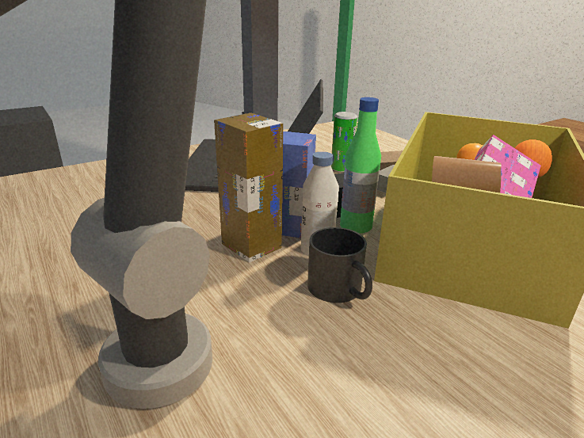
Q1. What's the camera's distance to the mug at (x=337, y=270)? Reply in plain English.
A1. The mug at (x=337, y=270) is at a depth of 23.0 inches.

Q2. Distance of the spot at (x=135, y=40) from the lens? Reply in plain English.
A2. From where the picture was taken, the spot at (x=135, y=40) is about 13.3 inches away.

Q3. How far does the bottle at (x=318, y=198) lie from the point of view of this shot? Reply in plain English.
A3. Looking through the camera, the bottle at (x=318, y=198) is about 26.0 inches away.

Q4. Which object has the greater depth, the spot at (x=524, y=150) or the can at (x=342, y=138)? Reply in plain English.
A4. Looking at the spot at (x=524, y=150) and the can at (x=342, y=138), the one further back is the can at (x=342, y=138).

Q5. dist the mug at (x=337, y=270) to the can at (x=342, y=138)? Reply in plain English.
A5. The direct distance between the mug at (x=337, y=270) and the can at (x=342, y=138) works out to 19.3 inches.

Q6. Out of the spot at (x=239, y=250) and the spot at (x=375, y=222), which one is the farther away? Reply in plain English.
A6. Checking the spot at (x=239, y=250) against the spot at (x=375, y=222), the farther from the camera turns out to be the spot at (x=375, y=222).

